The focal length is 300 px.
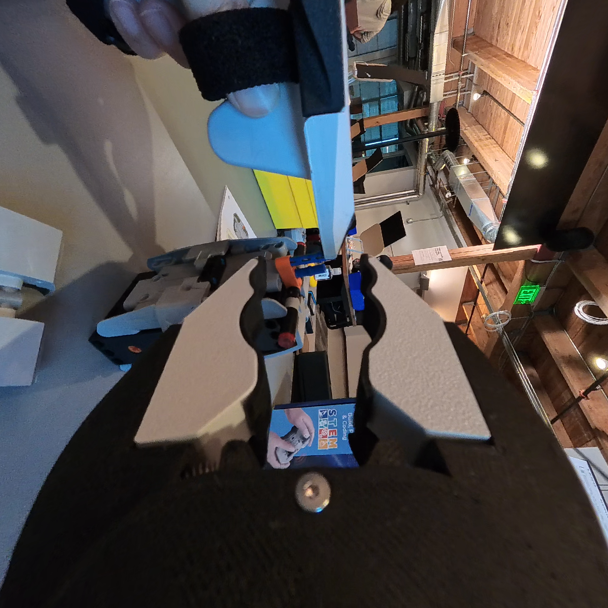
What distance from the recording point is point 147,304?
161 mm

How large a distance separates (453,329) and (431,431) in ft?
0.120

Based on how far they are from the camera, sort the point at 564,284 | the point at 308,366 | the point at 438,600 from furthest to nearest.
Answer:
1. the point at 564,284
2. the point at 308,366
3. the point at 438,600

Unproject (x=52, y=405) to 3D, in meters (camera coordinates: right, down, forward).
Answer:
(-0.115, 0.046, 0.147)

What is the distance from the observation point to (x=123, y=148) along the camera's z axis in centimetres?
19.9

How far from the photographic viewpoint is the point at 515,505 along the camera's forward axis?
0.172ft

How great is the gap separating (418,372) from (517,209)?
12.581ft

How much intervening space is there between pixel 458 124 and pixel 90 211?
346.4 centimetres

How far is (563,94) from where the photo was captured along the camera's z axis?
2162mm

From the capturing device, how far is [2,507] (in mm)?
127

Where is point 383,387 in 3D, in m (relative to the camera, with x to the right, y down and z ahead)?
(0.020, 0.020, 0.073)

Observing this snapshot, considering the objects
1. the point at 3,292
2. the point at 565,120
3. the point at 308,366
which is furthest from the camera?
the point at 565,120

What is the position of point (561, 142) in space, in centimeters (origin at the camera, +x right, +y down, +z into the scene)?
(229.4, -143.8, 244.9)

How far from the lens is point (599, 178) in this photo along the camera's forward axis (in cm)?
266.9

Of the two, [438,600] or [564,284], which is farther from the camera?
[564,284]

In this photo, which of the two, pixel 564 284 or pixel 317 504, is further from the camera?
pixel 564 284

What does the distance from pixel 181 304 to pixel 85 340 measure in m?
0.062

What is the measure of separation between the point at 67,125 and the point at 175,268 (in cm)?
9.3

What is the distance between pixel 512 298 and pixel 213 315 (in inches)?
196.67

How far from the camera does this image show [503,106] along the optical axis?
4615mm

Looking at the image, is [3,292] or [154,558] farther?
[3,292]

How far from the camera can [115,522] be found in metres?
0.054

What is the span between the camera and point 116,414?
7.0cm
